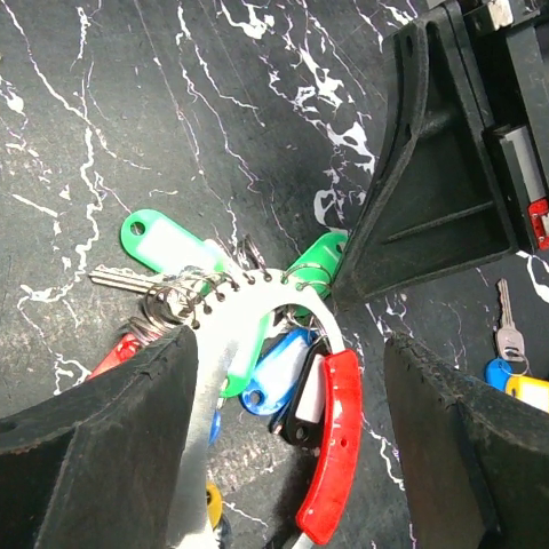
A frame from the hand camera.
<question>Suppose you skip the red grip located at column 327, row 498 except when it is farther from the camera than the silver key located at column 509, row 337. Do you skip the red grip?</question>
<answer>yes</answer>
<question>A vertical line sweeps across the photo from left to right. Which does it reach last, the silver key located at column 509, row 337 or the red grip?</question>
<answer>the silver key</answer>
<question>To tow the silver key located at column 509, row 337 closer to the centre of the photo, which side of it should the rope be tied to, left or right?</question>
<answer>left</answer>
